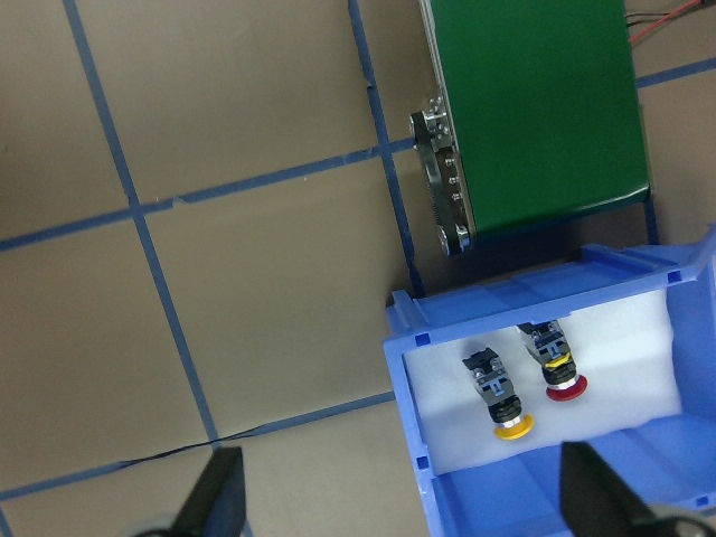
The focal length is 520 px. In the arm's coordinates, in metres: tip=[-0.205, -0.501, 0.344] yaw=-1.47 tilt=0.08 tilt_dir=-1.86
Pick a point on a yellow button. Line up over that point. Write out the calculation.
Yellow button: pixel (500, 402)
Spot straight below the gripper: (348, 278)
Gap right in the picture ≈ 0.133 m
Gap up in the picture ≈ -0.109 m
Picture right, in the arm's axes = (cos(yaw), sin(yaw)) = (cos(-1.47), sin(-1.47)) = (0.101, -0.995)
Picture up, in the arm's axes = (-sin(yaw), cos(yaw)) = (0.995, 0.101)
Move = gap right * picture right + gap up * picture up = 0.133 * (0.101, -0.995) + (-0.109) * (0.995, 0.101) = (-0.095, -0.143) m
Goal = tip + move = (-0.205, -0.501) + (-0.095, -0.143) = (-0.300, -0.644) m
Length of the move = sqrt((-0.095)^2 + (-0.143)^2) = 0.172 m
Lined up before moving (within 0.02 m)? 0.172 >= 0.02, so no
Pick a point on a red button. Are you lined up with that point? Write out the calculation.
Red button: pixel (553, 363)
Spot straight below the gripper: (348, 278)
Gap right in the picture ≈ 0.178 m
Gap up in the picture ≈ -0.072 m
Picture right, in the arm's axes = (cos(yaw), sin(yaw)) = (cos(-1.47), sin(-1.47)) = (0.101, -0.995)
Picture up, in the arm's axes = (-sin(yaw), cos(yaw)) = (0.995, 0.101)
Move = gap right * picture right + gap up * picture up = 0.178 * (0.101, -0.995) + (-0.072) * (0.995, 0.101) = (-0.054, -0.184) m
Goal = tip + move = (-0.205, -0.501) + (-0.054, -0.184) = (-0.259, -0.685) m
Length of the move = sqrt((-0.054)^2 + (-0.184)^2) = 0.192 m
Lined up (within 0.02 m)? 0.192 >= 0.02, so no
